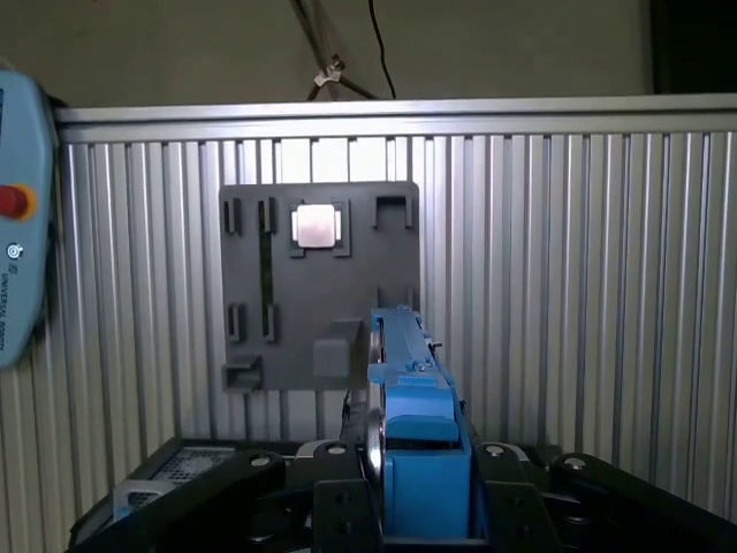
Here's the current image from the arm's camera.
Looking at this photo, what's the depth of point 502,351 (cm)?

47.7

Looking at this photo, what's the depth of point 530,449 (cm)?

46.1

Looking at this photo, what's the depth of point 531,229 (cm)?

46.7

Looking at this photo, what's the depth of point 447,37 (cm)?

121.6

Looking at this photo, what's the depth of point 133,151 (cm)?

47.6

Looking at this photo, what's the depth of point 574,239 (cm)?

46.6

